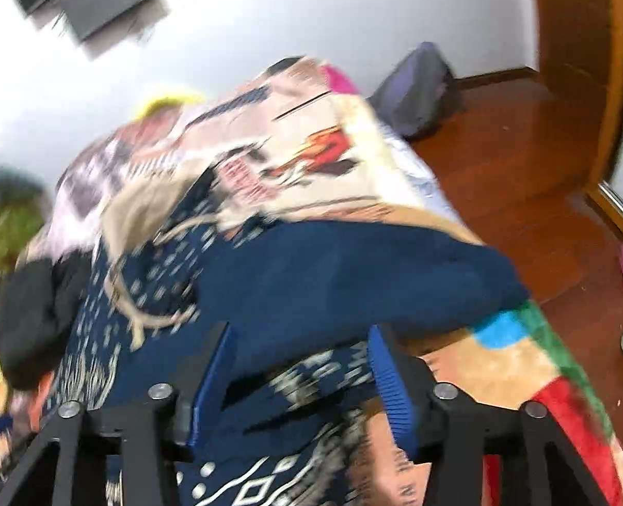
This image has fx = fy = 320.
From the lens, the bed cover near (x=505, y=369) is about eighteen centimetres away.
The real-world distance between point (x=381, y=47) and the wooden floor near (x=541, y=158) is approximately eighty-nine centimetres.
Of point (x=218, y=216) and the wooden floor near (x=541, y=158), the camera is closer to point (x=218, y=216).
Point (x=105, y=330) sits thirty-two centimetres from the camera.
